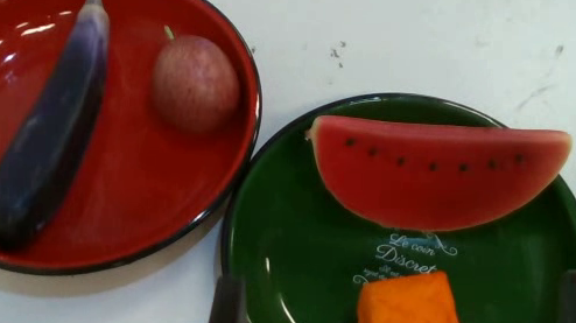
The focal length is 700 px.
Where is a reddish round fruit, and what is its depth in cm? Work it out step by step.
Pixel: (195, 92)
Edges: (195, 36), (195, 132)
Size in the image = 132 − 36 = 96 px
Real size ≈ 6.4 cm
Depth = focal length × real size / size in the image = 700 × 6.4 / 96 = 46.7 cm
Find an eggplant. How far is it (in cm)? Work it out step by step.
Pixel: (27, 189)
Edges: (32, 109), (89, 139)
Size in the image = √((89 − 32)² + (139 − 109)²) = 64 px
Real size ≈ 4.1 cm
Depth = focal length × real size / size in the image = 700 × 4.1 / 64 = 44.8 cm
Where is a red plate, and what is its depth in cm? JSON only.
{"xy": [150, 180], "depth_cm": 48.5}
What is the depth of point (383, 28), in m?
0.546
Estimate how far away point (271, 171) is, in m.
0.462
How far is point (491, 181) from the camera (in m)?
0.424
